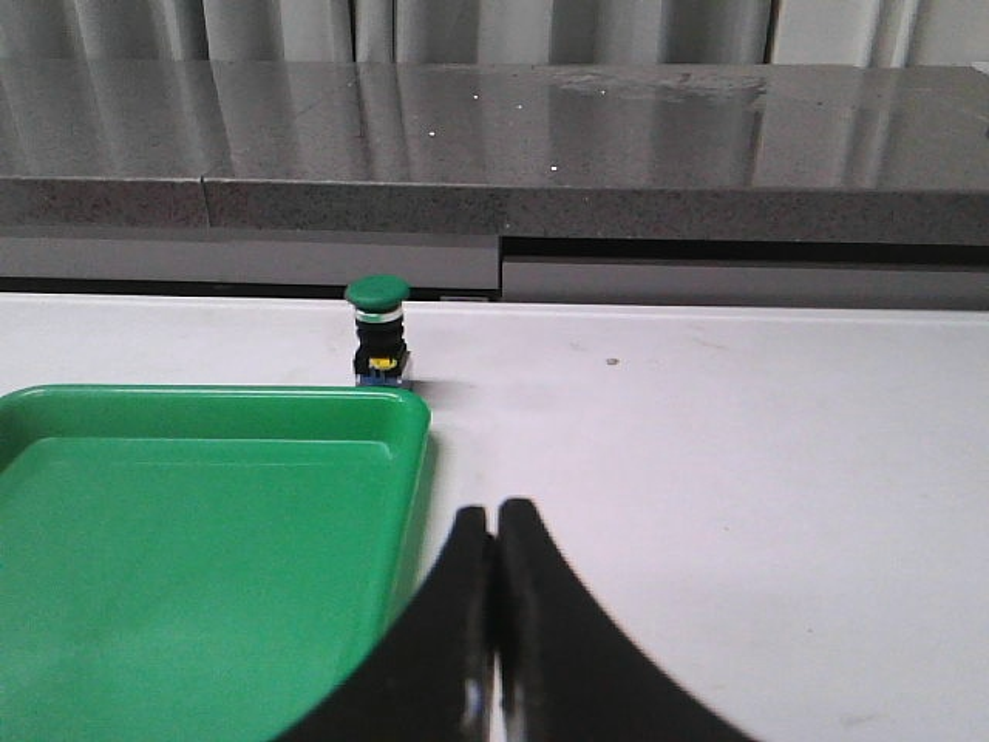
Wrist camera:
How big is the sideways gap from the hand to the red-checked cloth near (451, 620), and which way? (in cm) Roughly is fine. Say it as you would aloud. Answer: Not in view.
